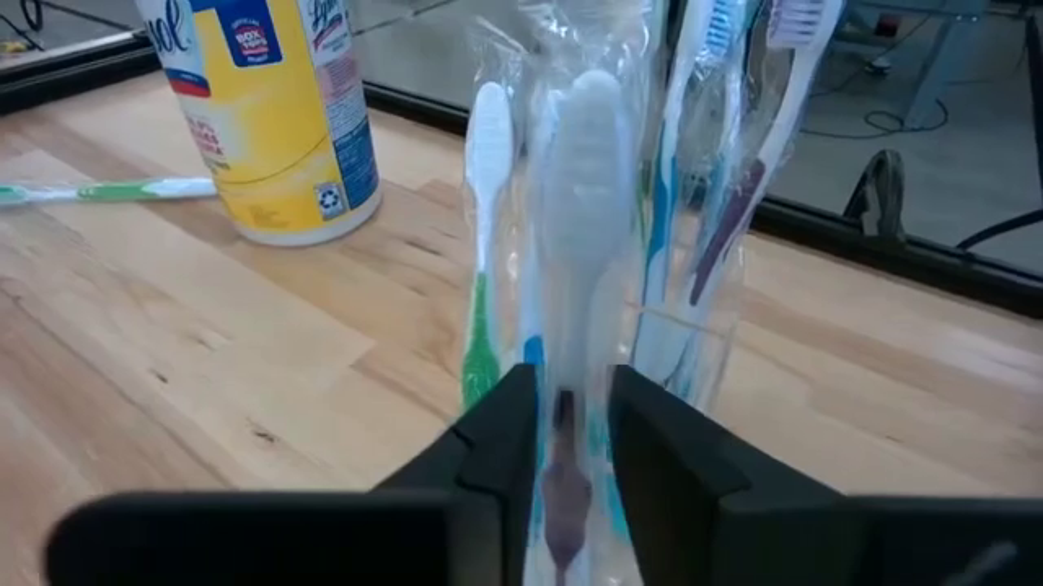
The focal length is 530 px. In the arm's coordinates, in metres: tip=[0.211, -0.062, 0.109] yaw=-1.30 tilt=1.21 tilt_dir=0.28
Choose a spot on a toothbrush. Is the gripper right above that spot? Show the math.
Toothbrush: at (491, 132)
Where the gripper would land: (571, 408)
Error right in the picture: about -0.018 m
Error up in the picture: about 0.069 m
Picture right, in the arm's axes = (cos(yaw), sin(yaw)) = (cos(-1.30), sin(-1.30)) = (0.267, -0.964)
Picture up, in the arm's axes = (-sin(yaw), cos(yaw)) = (0.964, 0.267)
Move = error right * picture right + error up * picture up = -0.018 * (0.267, -0.964) + 0.069 * (0.964, 0.267) = (0.062, 0.036) m
New position = tip + move = (0.211, -0.062) + (0.062, 0.036) = (0.273, -0.026) m
Distance to move = sqrt(0.062^2 + 0.036^2) = 0.072 m
Lined up (within 0.02 m)? 0.072 >= 0.02, so no
